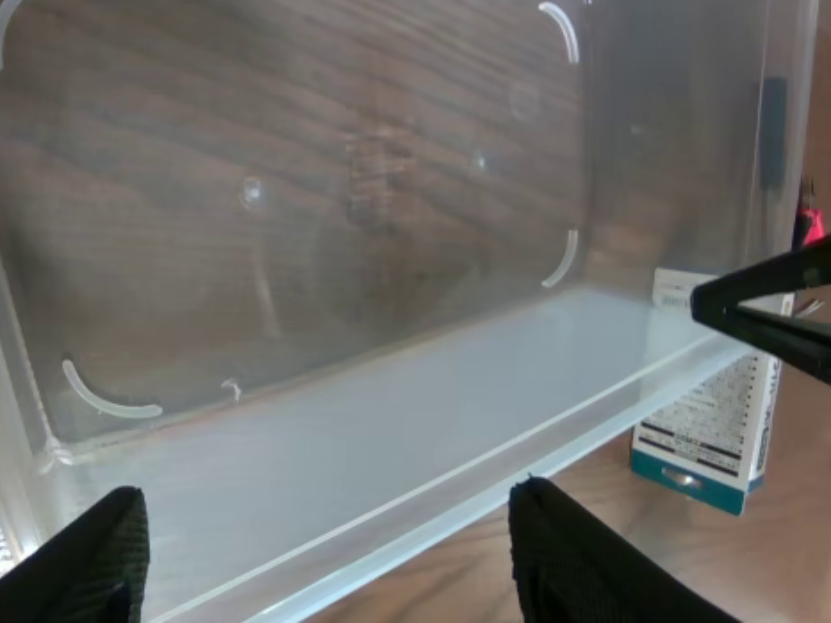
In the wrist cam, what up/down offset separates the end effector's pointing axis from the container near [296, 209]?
Up: 0.003 meters
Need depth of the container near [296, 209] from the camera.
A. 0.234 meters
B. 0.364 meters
A.
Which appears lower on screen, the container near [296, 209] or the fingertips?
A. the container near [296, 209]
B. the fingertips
B.
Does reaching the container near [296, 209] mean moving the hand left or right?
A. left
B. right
A.
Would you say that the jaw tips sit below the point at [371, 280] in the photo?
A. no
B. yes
B.
